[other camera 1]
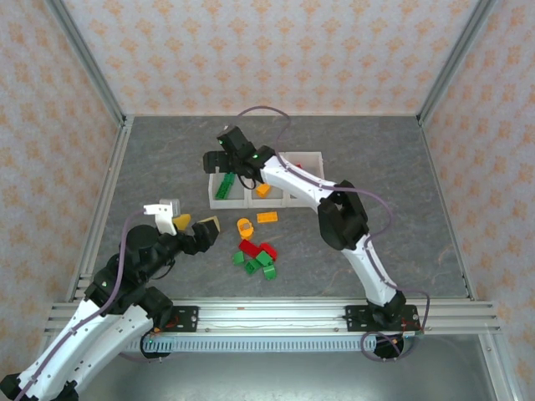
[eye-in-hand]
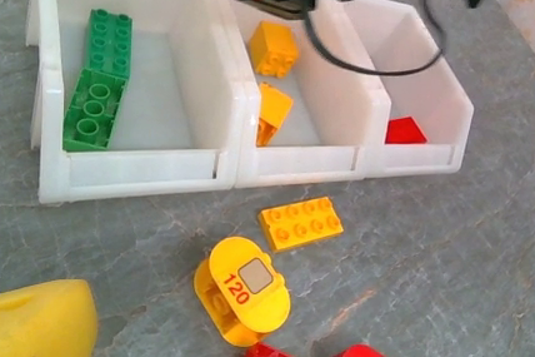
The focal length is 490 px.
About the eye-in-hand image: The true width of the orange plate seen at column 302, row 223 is 3 centimetres.
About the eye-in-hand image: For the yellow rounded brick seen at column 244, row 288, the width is 5 centimetres.
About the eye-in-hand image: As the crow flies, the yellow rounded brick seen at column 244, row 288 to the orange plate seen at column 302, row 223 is 9 centimetres.
